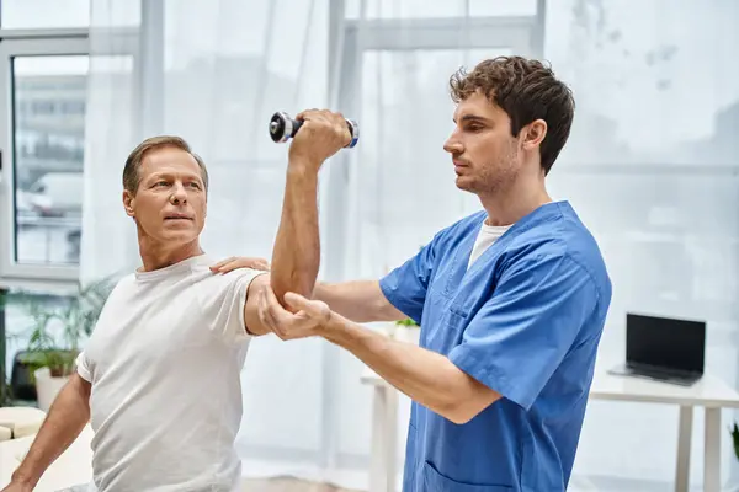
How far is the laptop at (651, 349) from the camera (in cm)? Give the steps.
Opposite edges: (625, 342), (705, 355)
Real size ≈ 26.7 cm
Apparent size = √((705 − 625)² + (355 − 342)²) = 81 px
Focal length ≈ 750 px
Depth = focal length × real size / apparent size = 750 × 26.7 / 81 = 247.2 cm
